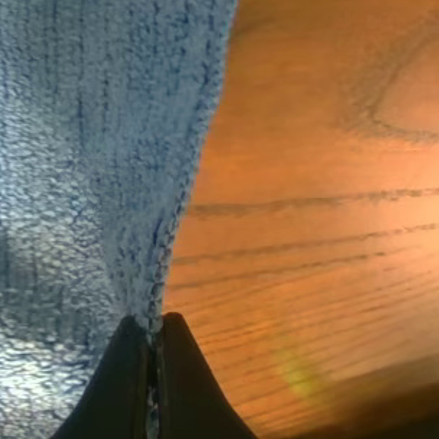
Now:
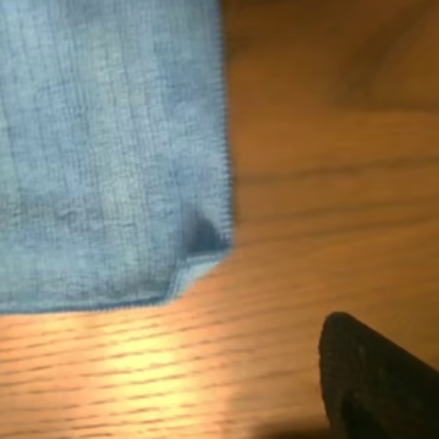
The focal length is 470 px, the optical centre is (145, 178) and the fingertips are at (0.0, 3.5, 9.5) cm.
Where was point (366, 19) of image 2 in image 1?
[397, 20]
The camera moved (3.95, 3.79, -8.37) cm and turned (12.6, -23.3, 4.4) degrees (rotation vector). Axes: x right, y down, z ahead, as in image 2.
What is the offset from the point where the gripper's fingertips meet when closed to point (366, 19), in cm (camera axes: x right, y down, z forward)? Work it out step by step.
Same point in image 1: (397, 20)
Lens distortion: small
Corrected for the turn = (397, 20) rotated by (-12.6, 23.3, -4.4) degrees = (686, 59)
Shift in x = 686 - 366 = 320 px
Pixels from centre = 686 - 145 = 541 px
Depth = (focal length · move right - pixels from centre · move ahead) / shift = (470 · 3.95 - 541 · (-8.37)) / 320 = (1856.5 - (-4528.17)) / 320 = 6384.67 / 320 = 20.0 cm
Right of the camera = (x - centre x) · depth / focal length = (366 - 145) · 20.0 / 470 = 9.4 cm
Down from the camera = (y - centre y) · depth / focal length = (19 - 178) · 20.0 / 470 = -6.8 cm
From the fingertips = (right, down, depth) - fingertips = (9.4, -6.8, 20.0) - (0.0, 3.5, 9.5) = (9.4, -10.3, 10.5) cm
If I closed now, would that point be between the fingertips? no
